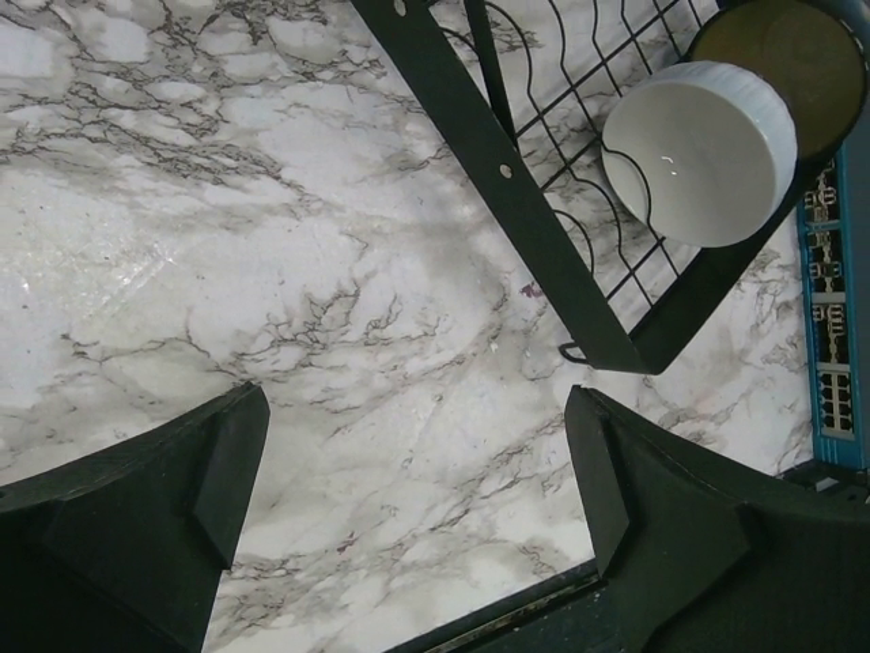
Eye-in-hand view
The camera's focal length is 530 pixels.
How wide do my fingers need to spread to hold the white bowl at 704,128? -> ~11.0 centimeters.
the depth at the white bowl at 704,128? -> ~30.4 centimeters.
